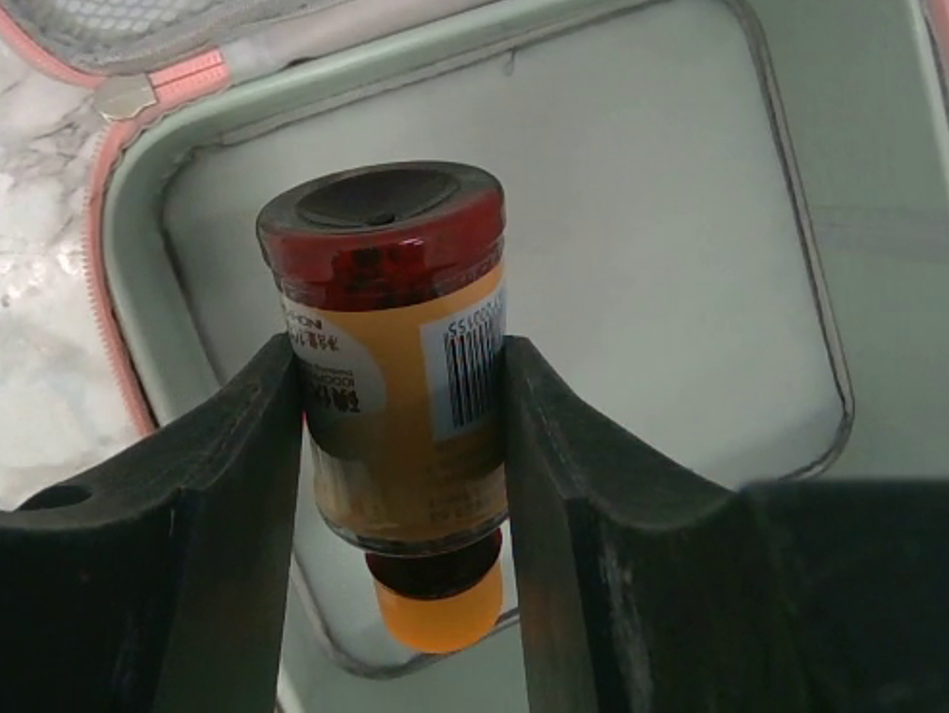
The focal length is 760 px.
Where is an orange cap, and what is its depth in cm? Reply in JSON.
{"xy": [443, 625], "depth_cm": 15.4}
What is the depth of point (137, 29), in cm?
17.7
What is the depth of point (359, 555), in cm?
28.2
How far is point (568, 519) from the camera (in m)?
0.062
